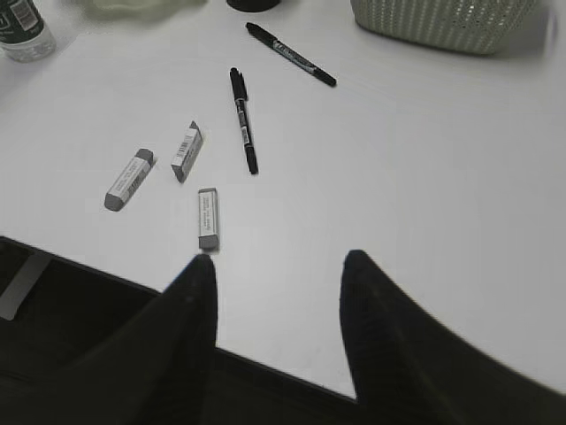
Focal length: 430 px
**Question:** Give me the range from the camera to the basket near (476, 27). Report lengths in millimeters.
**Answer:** 434 mm.

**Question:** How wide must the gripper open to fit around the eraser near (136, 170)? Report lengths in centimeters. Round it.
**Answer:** 2 cm.

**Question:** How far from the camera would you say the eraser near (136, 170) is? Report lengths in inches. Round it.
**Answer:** 16 in.

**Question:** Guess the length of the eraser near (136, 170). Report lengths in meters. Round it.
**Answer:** 0.06 m.

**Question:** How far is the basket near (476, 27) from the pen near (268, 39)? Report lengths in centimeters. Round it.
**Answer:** 22 cm.

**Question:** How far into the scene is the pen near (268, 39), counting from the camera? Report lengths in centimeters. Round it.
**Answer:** 49 cm.

